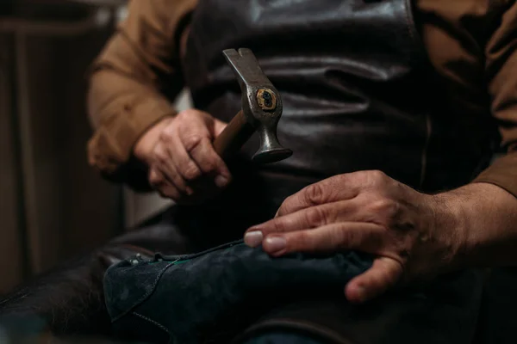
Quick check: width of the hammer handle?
To grasp the hammer handle, the gripper must open about 23 mm.
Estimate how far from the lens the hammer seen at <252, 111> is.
The distance from the camera to the hammer seen at <252, 111> is 742 mm.
